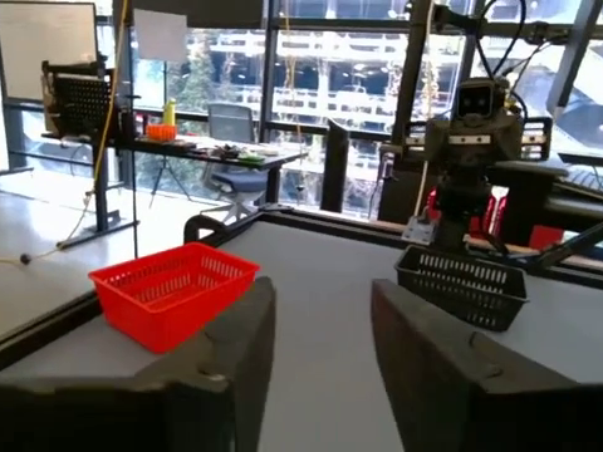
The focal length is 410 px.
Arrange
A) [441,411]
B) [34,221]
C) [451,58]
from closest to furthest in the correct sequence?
[441,411]
[451,58]
[34,221]

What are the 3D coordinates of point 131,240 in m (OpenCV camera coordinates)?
(-1.256, 0.107, 2.920)

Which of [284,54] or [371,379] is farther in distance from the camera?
[284,54]

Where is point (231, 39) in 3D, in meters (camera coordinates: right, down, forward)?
(-0.565, -1.497, 3.240)

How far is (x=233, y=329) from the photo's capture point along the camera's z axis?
0.074 metres

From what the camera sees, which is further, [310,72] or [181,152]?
[310,72]

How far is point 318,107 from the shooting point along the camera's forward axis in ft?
10.532

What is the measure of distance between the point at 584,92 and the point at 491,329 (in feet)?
10.672

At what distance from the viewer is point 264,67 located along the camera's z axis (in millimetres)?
3236

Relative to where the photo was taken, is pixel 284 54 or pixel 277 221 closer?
pixel 277 221

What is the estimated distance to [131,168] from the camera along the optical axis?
3.203 m

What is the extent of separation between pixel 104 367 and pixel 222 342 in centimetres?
34.9

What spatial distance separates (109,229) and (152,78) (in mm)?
1346

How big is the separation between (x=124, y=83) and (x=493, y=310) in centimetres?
225.7

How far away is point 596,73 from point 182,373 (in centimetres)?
371.5

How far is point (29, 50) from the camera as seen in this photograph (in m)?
2.979

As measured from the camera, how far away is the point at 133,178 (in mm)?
3203

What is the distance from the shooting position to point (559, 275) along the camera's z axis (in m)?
0.680

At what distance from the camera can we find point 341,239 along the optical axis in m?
0.759

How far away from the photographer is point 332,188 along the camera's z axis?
2.589 m

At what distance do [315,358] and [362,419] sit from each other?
3.31 inches

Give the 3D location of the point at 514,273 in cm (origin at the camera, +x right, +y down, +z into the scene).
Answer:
(28.6, 6.4, 56.1)

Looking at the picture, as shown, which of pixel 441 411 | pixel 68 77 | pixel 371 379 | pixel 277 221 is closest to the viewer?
pixel 441 411
